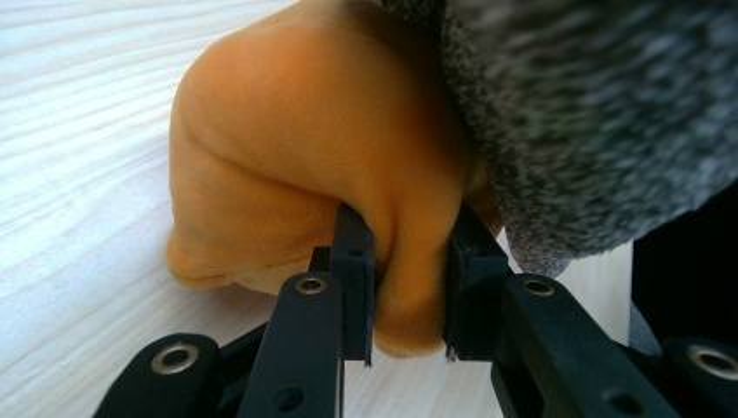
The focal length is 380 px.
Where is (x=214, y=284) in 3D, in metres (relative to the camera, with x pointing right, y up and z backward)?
(-0.055, -0.028, -0.136)

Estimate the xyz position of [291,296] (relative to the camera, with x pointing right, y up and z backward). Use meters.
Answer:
(-0.013, -0.016, -0.067)

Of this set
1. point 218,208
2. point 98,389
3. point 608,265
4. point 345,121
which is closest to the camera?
point 345,121

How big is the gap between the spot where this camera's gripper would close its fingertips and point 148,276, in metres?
0.099

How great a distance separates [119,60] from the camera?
0.190 m

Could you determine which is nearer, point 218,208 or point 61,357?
point 218,208

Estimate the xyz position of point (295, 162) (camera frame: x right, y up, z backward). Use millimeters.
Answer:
(-15, 10, -81)

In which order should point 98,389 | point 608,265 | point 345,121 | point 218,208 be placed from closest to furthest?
point 345,121, point 218,208, point 98,389, point 608,265

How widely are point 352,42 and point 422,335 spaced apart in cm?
6.4

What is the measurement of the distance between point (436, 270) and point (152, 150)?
0.149 metres

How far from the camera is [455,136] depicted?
3.02 inches

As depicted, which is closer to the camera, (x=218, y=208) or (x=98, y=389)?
(x=218, y=208)

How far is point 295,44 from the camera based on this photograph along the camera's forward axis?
0.243 feet

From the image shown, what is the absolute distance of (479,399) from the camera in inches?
7.10

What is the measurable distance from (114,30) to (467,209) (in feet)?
0.700

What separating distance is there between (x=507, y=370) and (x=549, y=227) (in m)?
0.033

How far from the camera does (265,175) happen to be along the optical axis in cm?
8.9

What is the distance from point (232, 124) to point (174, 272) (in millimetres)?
73

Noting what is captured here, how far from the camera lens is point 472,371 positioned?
188mm

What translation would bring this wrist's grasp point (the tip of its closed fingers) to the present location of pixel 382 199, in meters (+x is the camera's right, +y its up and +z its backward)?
(-0.008, 0.008, 0.034)

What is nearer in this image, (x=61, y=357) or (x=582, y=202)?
(x=582, y=202)

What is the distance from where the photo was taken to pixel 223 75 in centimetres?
7.8

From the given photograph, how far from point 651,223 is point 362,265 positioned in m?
0.059

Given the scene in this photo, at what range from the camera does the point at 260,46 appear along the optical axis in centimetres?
7.6

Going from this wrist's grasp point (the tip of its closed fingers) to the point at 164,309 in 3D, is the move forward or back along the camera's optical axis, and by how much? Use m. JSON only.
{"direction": "forward", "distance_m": 0.025}

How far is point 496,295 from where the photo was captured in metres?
0.075

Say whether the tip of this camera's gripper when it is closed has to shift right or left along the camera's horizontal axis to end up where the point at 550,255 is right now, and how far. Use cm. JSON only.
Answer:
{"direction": "right", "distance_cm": 3.8}
